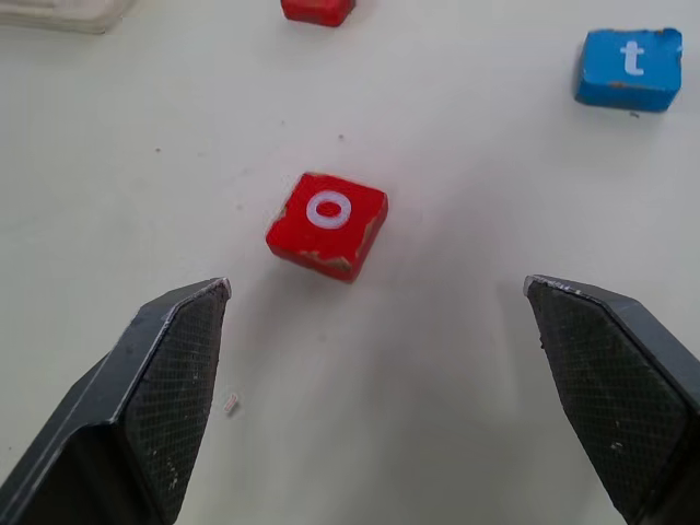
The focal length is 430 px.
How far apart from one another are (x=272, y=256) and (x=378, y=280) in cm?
3.5

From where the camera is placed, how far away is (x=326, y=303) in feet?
0.420

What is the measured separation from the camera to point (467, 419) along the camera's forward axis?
106 millimetres

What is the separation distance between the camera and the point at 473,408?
0.351 feet

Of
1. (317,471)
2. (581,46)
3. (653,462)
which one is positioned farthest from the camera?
(581,46)

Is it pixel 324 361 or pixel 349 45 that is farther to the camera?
pixel 349 45

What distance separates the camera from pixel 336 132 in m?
0.159

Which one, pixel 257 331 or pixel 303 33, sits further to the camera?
pixel 303 33

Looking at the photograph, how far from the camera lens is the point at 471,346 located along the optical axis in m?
0.115

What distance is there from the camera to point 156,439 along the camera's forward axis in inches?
2.50

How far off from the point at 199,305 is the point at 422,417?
62mm

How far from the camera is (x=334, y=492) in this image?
0.105 m

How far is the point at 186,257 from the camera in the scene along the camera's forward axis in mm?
144

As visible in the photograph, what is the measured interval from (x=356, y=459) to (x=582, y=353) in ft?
0.195

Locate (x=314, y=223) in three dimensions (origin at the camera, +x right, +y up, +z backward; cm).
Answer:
(-0.9, 1.2, -13.1)

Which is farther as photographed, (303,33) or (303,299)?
(303,33)

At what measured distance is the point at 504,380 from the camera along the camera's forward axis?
0.109m

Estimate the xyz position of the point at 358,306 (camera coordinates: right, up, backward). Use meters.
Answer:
(0.004, -0.013, -0.126)

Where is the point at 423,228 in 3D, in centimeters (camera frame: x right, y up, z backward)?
(2.5, 1.1, -13.5)

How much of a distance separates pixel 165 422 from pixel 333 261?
0.223 ft

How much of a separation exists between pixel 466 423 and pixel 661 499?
0.047 meters

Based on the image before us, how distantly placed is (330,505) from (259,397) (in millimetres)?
33

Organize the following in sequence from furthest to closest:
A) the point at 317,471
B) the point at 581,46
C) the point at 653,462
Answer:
the point at 581,46, the point at 317,471, the point at 653,462
